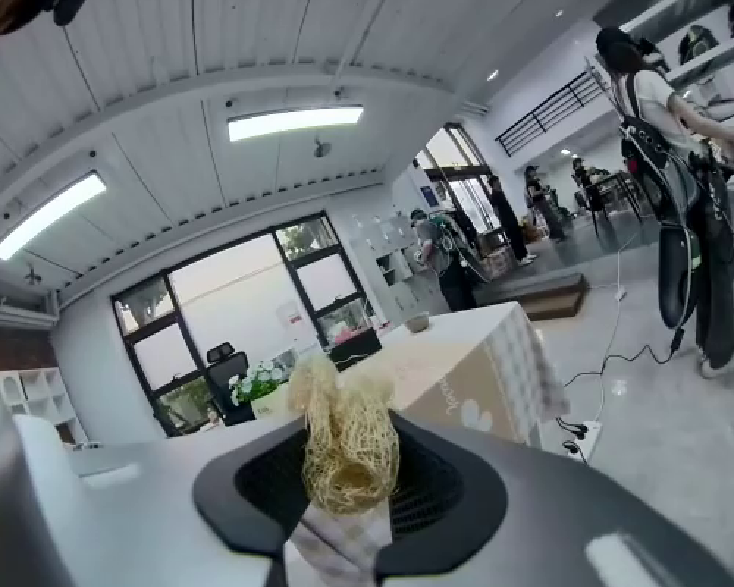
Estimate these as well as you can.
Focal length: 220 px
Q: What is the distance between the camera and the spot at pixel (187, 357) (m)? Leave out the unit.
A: 2.425
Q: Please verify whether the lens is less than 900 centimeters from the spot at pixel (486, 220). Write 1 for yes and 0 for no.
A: 1
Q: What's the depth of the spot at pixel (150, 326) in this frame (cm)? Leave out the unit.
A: 227.6
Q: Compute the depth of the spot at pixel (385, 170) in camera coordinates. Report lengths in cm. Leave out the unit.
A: 375.8
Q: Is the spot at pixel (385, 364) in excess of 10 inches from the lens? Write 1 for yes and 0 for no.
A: 1
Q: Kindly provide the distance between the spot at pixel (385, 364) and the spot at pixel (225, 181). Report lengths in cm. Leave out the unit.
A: 274.8
